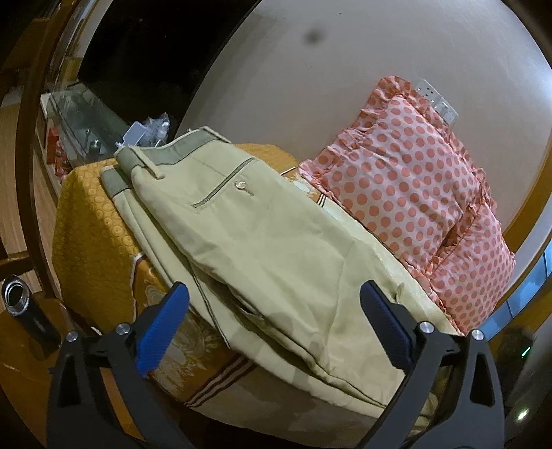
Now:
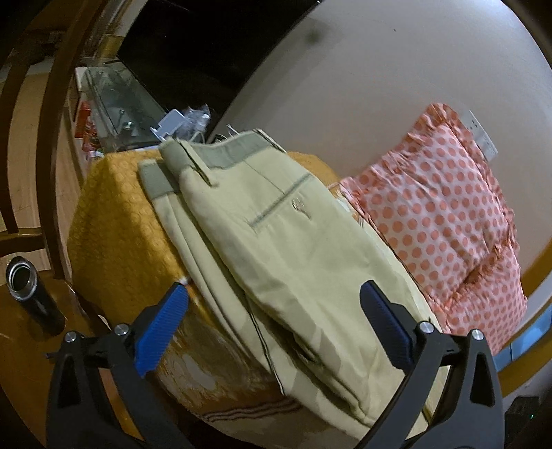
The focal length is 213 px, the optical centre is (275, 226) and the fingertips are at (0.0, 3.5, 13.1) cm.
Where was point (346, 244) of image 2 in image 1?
[292, 213]
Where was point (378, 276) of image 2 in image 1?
[333, 241]
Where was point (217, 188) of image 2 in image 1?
[163, 179]
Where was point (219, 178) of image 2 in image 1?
[165, 171]
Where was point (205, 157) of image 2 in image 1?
[154, 157]
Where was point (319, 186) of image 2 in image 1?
[263, 167]
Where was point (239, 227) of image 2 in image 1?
[180, 207]
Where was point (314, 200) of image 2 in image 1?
[257, 179]
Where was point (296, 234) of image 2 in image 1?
[238, 209]
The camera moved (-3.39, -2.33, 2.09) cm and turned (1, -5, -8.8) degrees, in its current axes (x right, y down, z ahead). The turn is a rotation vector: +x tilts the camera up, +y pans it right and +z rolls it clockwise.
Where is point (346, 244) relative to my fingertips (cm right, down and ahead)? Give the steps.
In image 1: (292, 213)
Lens distortion: too large to triangulate
Estimated depth: about 21.5 cm
Right of the camera: about 7.5 cm
Down from the camera: about 1.8 cm
Offset = (right, down, depth) - fingertips = (7.5, 1.8, 21.5) - (0.0, 3.5, 13.1) = (7.5, -1.7, 8.4) cm
Would the fingertips close on that exact spot? no
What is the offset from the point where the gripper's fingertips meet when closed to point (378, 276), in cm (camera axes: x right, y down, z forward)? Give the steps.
In image 1: (333, 241)
Lens distortion: too large to triangulate
Estimated depth: about 22.0 cm
Right of the camera: about 11.9 cm
Down from the camera: about 5.7 cm
Offset = (right, down, depth) - fingertips = (11.9, 5.7, 22.0) - (0.0, 3.5, 13.1) = (11.9, 2.2, 8.9) cm
Would the fingertips close on that exact spot? no
